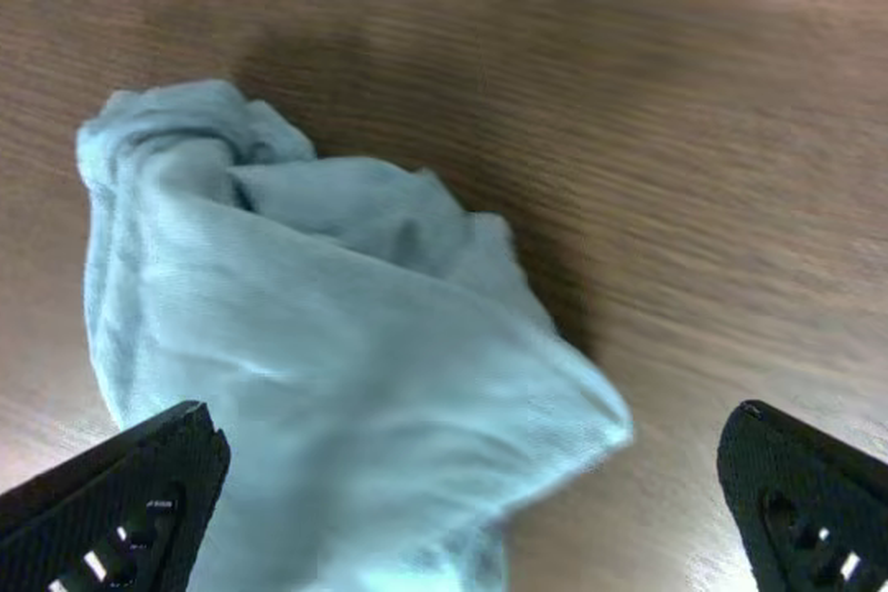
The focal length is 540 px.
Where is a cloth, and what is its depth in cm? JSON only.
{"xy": [308, 298], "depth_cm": 15.5}
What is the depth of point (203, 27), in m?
0.207
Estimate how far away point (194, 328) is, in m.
0.160
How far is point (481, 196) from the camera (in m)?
0.182
